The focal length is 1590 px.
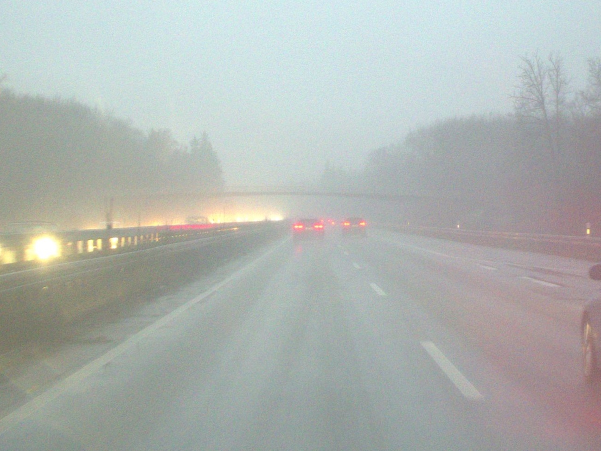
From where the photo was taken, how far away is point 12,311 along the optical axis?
684 inches

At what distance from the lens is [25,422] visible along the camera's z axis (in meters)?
11.9

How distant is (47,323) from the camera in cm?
1820

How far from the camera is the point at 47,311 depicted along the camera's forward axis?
18.1m

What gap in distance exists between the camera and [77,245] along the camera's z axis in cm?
2836

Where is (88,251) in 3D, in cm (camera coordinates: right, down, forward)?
(-396, 48, 2971)

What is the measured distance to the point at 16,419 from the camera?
39.3 ft

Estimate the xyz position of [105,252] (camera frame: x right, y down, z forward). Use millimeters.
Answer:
(-3892, 531, 31721)

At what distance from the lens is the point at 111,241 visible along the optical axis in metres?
32.3

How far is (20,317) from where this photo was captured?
17.1m

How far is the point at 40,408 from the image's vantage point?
41.8 feet

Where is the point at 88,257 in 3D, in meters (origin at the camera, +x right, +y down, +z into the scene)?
(-3.97, 0.59, 29.88)
